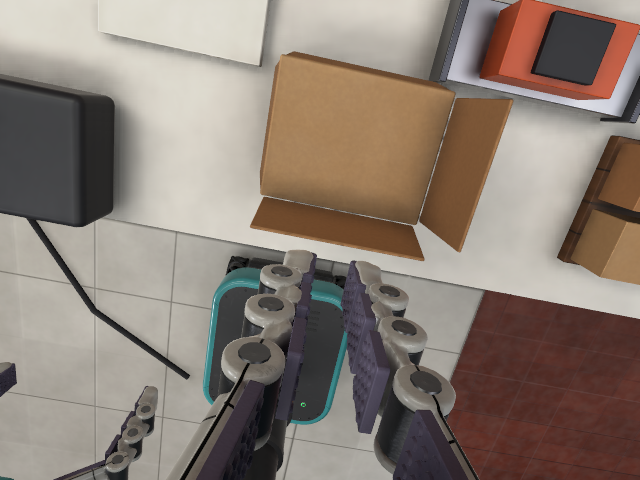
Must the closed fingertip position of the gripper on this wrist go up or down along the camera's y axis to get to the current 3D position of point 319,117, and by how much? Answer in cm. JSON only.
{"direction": "up", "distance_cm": 16.3}

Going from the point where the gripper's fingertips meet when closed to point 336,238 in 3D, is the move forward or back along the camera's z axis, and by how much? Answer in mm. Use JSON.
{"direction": "forward", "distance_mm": 254}

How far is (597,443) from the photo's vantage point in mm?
1697

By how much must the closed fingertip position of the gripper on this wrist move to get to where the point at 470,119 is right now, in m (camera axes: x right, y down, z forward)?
(0.151, -0.147, 0.237)

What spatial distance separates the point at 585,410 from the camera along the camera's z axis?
5.368ft

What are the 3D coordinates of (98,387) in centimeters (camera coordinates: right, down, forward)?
(-97.1, 64.7, 164.2)

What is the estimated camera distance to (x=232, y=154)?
572 millimetres

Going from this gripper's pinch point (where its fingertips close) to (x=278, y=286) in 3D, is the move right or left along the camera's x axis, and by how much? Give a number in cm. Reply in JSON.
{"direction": "left", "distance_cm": 1.8}

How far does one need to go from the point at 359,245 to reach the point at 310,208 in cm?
8.9

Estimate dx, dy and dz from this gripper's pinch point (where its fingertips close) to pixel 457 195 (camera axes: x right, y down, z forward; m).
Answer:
(0.140, -0.070, 0.243)

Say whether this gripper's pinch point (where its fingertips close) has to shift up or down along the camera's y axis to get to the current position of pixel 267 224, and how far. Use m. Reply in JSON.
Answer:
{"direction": "up", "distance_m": 0.040}

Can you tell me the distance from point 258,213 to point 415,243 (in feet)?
0.59

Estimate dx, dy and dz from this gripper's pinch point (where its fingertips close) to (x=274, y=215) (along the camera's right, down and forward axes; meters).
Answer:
(-0.055, -0.051, 0.273)

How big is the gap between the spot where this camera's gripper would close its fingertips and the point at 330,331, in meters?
1.14

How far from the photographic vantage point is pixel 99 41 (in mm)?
523

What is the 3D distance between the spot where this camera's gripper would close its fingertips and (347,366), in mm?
1532

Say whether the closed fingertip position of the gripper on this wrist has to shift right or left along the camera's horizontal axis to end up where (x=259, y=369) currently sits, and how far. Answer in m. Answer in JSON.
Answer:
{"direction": "left", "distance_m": 0.017}

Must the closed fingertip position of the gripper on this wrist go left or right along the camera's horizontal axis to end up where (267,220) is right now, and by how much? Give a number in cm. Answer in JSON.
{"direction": "left", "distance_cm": 6.1}

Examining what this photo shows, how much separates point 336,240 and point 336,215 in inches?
2.42

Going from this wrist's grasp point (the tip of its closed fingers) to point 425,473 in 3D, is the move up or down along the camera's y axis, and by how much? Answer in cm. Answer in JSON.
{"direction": "down", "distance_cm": 2.4}
